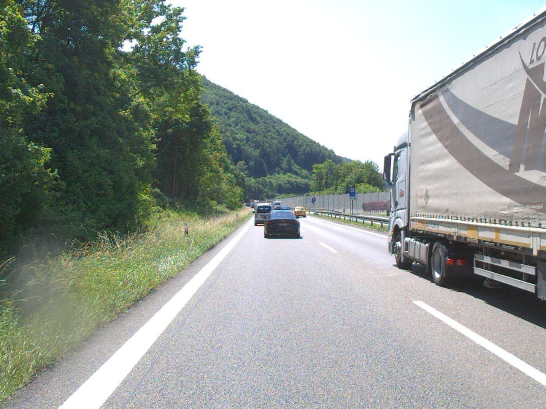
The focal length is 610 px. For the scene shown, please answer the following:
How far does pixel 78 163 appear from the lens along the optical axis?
19625 millimetres

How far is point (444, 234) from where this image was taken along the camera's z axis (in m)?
12.0

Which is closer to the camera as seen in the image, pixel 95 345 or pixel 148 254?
pixel 95 345

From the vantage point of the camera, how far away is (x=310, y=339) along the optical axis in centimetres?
730

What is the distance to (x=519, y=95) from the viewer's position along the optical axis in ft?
28.3

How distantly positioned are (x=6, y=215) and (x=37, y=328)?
8.34 m

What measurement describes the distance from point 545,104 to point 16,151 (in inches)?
414

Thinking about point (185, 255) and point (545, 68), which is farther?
point (185, 255)

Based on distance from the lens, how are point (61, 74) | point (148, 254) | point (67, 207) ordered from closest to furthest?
point (148, 254) < point (67, 207) < point (61, 74)

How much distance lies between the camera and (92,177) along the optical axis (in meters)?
21.0

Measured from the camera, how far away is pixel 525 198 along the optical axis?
8471 mm

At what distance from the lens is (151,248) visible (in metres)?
16.9

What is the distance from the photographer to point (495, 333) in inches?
299

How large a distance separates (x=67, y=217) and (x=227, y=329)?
1004 cm

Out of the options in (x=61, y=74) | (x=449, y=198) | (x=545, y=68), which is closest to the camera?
(x=545, y=68)

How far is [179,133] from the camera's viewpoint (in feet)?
247

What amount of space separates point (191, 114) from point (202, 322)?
6756 centimetres

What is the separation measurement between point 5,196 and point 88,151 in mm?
8222

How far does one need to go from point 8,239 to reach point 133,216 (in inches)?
488

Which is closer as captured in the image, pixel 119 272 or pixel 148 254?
pixel 119 272

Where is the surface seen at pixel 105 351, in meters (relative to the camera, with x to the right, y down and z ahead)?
(-1.80, 1.50, 6.61)

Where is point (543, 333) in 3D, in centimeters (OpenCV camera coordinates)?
(336, 154, 761)

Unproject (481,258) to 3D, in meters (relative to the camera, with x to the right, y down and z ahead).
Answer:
(3.89, 0.96, 11.42)
